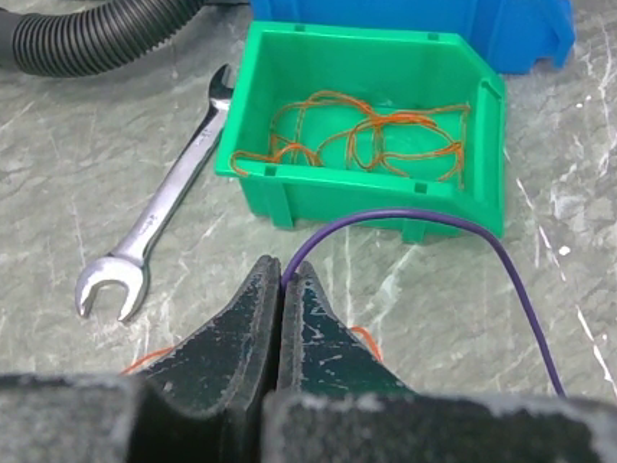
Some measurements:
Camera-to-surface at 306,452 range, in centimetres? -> 3.3
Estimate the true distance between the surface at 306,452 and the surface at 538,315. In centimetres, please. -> 40.0
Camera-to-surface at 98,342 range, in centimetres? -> 41.8
